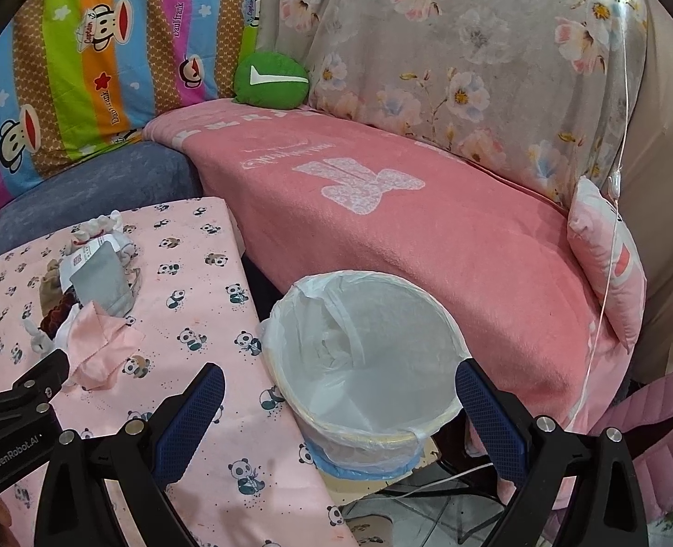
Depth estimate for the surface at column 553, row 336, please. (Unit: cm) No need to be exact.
about 33cm
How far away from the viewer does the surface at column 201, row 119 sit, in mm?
about 834mm
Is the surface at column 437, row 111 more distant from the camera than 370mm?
yes
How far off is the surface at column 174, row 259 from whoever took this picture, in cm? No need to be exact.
about 38cm
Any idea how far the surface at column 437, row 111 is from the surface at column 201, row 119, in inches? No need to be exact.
about 32in
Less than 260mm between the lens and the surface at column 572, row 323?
no
